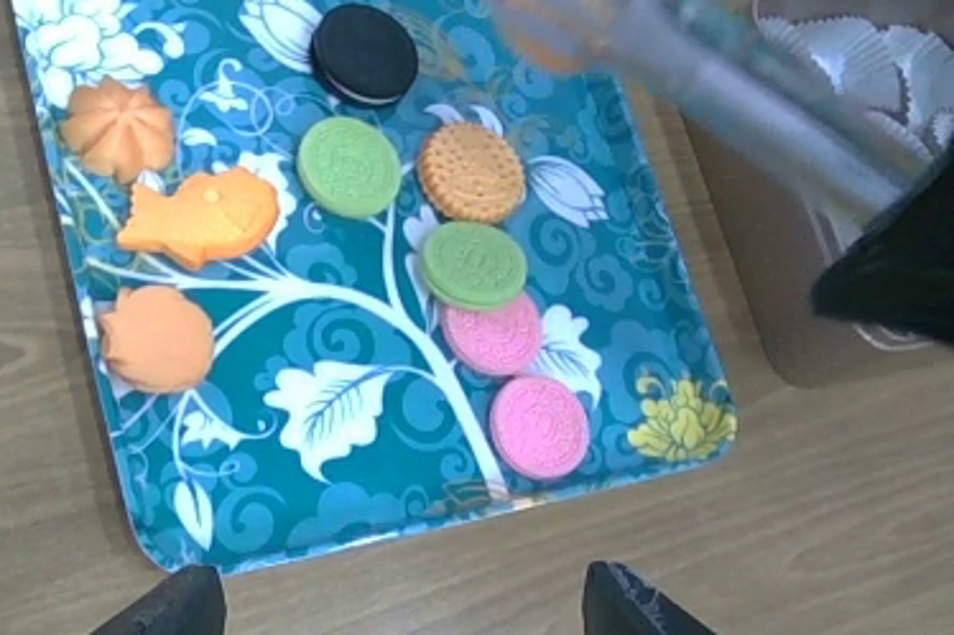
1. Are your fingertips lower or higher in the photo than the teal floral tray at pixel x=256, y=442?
lower
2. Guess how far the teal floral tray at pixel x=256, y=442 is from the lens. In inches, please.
14.5
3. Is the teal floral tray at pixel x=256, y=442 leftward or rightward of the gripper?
left
